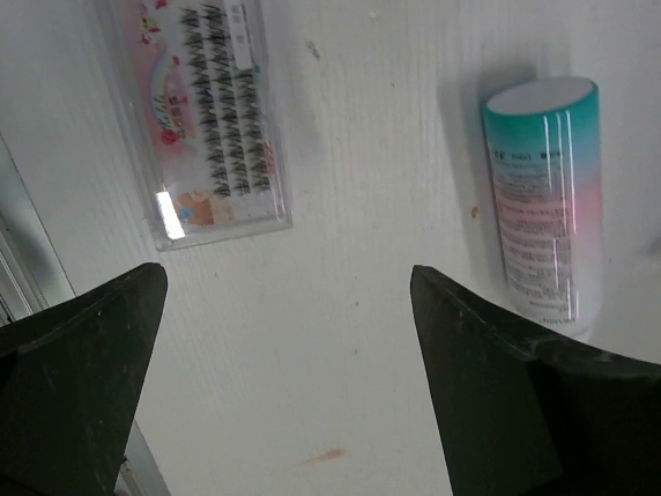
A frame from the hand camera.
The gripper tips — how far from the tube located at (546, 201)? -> 124 mm
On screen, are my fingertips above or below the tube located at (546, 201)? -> Below
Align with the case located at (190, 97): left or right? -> Left
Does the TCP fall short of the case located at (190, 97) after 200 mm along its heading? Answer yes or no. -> No
